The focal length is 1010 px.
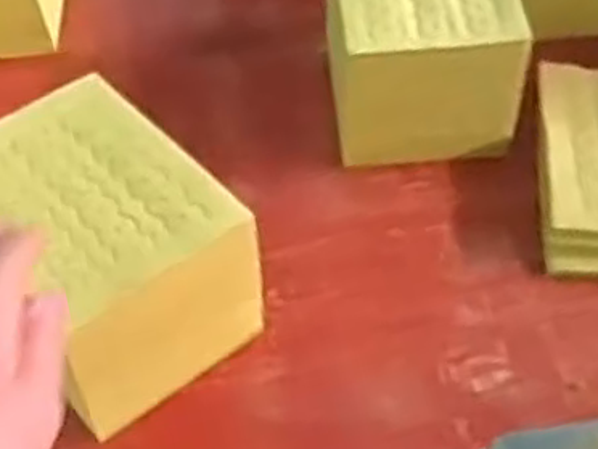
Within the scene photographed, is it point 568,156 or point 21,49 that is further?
point 21,49

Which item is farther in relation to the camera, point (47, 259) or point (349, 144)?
point (349, 144)

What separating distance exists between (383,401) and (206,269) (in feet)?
0.431

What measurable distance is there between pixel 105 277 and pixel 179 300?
0.130 feet

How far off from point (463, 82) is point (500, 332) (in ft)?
0.524

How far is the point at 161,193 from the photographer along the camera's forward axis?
1.775ft

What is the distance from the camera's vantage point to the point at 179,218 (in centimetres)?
52.8

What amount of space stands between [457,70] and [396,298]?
149mm

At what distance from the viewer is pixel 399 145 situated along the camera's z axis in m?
0.672

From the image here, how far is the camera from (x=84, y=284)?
0.509 metres

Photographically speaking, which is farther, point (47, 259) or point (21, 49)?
point (21, 49)

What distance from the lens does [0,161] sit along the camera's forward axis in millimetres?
565

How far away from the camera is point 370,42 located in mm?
627

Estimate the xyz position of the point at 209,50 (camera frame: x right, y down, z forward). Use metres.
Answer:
(-0.070, -0.137, 0.791)

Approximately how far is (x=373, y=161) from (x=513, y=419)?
0.206 m

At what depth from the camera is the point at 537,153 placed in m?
0.681

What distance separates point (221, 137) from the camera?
0.709 meters

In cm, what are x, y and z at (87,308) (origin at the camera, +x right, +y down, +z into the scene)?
(-10.5, 4.2, 50.1)

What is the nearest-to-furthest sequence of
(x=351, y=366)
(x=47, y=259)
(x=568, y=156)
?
(x=47, y=259)
(x=351, y=366)
(x=568, y=156)

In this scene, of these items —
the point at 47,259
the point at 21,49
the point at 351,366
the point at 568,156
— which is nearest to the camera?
the point at 47,259

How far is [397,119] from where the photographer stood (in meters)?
0.659

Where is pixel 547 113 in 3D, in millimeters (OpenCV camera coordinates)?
(168, -75, 680)

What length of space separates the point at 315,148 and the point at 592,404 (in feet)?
0.839
